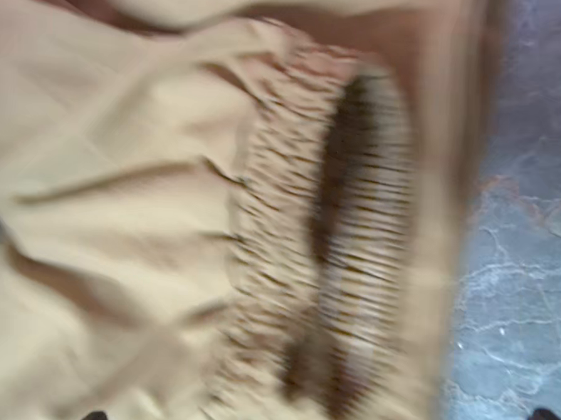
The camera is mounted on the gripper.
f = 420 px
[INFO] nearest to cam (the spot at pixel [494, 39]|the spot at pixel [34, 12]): spot at pixel [494, 39]
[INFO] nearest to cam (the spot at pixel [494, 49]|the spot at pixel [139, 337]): spot at pixel [494, 49]
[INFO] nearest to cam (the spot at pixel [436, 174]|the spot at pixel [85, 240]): spot at pixel [436, 174]
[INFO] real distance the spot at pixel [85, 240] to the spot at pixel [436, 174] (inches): 7.6
